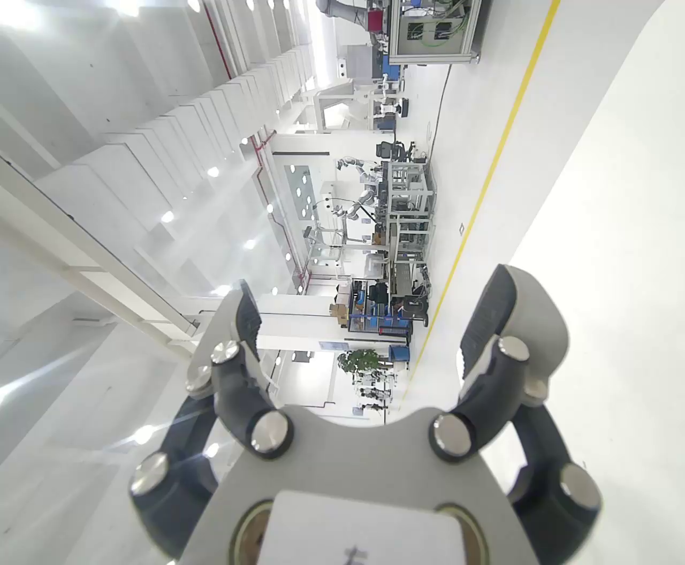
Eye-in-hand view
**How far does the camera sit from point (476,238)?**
~2.38 m

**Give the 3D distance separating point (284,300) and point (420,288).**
~3.54 m

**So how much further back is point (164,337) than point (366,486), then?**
~4.63 m

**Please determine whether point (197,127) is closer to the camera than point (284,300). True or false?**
true

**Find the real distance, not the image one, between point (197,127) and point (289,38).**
~4.89 m

